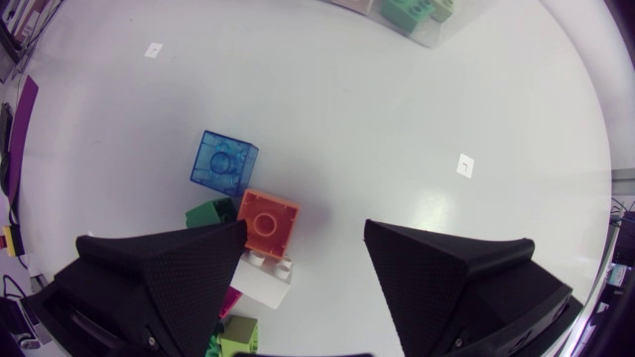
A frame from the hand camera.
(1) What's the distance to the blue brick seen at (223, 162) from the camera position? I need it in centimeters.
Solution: 12.3cm
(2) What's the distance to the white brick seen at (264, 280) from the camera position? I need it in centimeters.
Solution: 10.8cm
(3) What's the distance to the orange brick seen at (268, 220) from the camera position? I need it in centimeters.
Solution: 12.1cm
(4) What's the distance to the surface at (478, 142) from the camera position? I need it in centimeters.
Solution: 14.2cm
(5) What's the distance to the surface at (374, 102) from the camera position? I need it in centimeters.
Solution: 14.4cm
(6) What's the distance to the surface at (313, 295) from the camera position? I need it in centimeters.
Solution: 13.8cm
